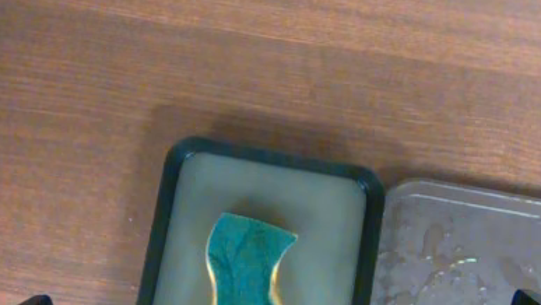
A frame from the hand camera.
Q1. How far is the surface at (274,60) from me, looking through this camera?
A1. Roughly 45 cm

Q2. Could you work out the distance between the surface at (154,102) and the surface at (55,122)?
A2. Roughly 9 cm

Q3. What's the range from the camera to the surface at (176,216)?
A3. Roughly 41 cm

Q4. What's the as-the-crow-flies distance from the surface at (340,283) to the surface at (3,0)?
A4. Roughly 43 cm

